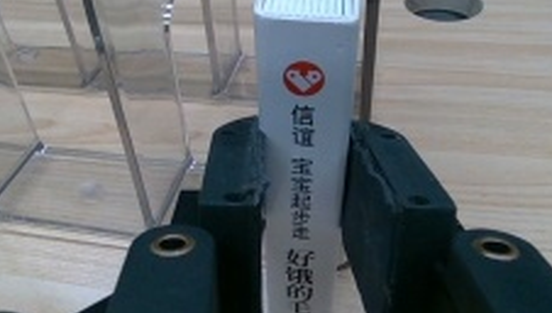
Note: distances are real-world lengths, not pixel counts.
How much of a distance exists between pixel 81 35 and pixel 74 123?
0.158 feet

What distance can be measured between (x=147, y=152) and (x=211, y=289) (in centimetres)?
13.8

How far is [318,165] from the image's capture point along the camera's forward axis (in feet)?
0.311

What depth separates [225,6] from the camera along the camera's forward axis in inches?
10.92

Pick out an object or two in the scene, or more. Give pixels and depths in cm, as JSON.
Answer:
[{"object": "white book", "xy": [306, 99], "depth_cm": 8.7}]

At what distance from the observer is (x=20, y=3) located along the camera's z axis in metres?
0.397

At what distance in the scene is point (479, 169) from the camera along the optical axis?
23.9cm

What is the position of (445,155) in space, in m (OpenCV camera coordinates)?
(0.078, -0.001, 0.247)

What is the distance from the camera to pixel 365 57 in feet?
0.480

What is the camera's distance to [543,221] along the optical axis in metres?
0.215

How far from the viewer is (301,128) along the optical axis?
0.298 ft

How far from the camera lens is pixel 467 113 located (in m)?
0.268

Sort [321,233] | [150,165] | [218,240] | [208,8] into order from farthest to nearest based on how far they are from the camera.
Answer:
1. [208,8]
2. [150,165]
3. [321,233]
4. [218,240]

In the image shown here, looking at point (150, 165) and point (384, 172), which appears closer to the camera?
point (384, 172)

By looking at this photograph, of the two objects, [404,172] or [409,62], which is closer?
[404,172]

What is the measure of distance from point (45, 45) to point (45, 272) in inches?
7.59

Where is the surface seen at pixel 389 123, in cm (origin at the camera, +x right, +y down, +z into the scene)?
(5.6, -1.7, 26.6)

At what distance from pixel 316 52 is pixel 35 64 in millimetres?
295
